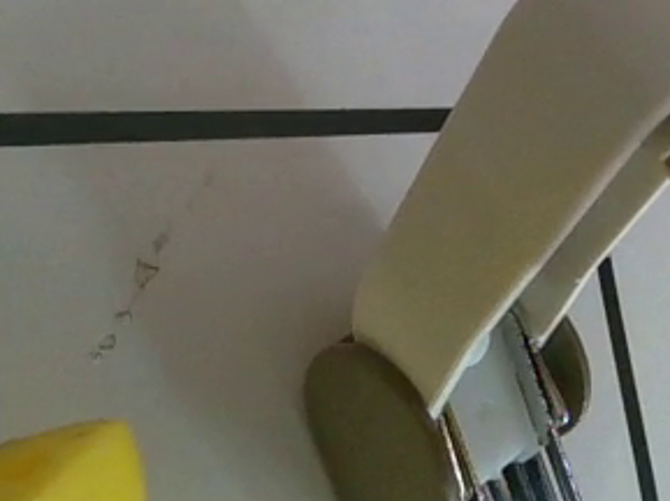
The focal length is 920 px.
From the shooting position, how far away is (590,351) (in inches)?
5.97

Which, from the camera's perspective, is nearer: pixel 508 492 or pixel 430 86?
pixel 508 492

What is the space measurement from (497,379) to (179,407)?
0.126ft

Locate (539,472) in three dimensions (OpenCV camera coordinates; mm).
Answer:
(26, 28, 118)

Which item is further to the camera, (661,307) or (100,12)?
(661,307)

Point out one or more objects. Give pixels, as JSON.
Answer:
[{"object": "stapler", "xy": [555, 156]}]

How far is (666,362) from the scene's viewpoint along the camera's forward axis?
0.161 meters

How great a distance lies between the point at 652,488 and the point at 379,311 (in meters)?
0.075

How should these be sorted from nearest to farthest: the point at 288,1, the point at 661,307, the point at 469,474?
the point at 469,474, the point at 288,1, the point at 661,307

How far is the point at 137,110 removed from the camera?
0.118m

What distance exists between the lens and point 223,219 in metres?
0.122

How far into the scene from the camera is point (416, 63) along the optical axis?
0.141 m

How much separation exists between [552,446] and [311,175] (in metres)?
0.049

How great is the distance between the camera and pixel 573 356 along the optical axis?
122mm

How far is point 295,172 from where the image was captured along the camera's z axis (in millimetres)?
129

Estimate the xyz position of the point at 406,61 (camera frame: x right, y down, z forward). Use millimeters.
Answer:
(11, -29, 141)

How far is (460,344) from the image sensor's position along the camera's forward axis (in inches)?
3.85
